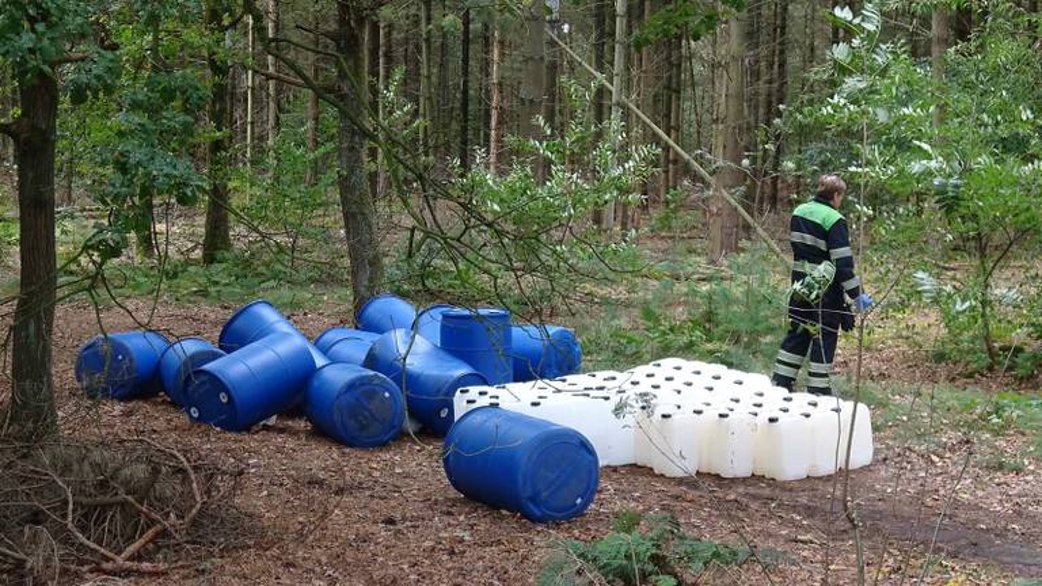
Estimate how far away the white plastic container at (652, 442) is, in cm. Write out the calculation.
Opposite edges: (652, 414), (656, 472)
Actual span ≈ 37.8 cm
Span in the image = sqrt((656 - 652)^2 + (472 - 414)^2) = 58 px
Focal length ≈ 1080 px
Depth = focal length * actual span / span in the image = 1080 * 37.8 / 58 = 703.9 cm
